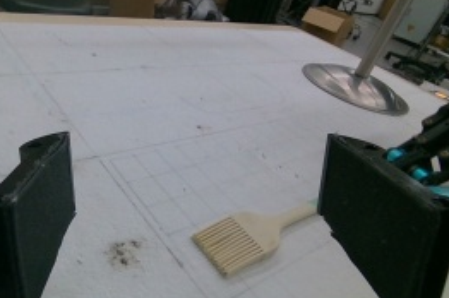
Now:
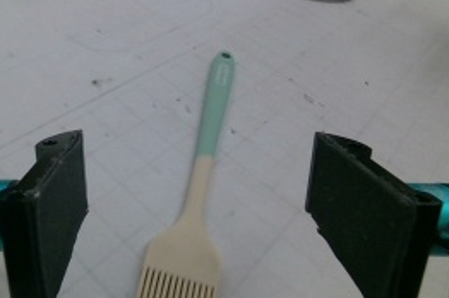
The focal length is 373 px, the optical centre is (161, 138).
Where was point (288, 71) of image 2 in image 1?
hidden
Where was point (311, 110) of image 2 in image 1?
hidden
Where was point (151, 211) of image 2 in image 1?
[236, 205]
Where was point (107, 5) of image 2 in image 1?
[207, 85]
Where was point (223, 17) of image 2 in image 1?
[293, 107]
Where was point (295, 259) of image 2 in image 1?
[340, 258]
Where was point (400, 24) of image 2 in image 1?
hidden
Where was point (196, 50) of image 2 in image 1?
[271, 123]
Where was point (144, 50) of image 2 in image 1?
[233, 116]
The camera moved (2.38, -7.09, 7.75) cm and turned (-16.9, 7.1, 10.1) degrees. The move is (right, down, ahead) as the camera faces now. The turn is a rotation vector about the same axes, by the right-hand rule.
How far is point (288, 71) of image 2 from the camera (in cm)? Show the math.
In image 1: hidden, so can't triangulate
Estimated depth: about 27.9 cm
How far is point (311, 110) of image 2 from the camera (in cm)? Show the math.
In image 1: hidden, so can't triangulate
Estimated depth: about 25.1 cm
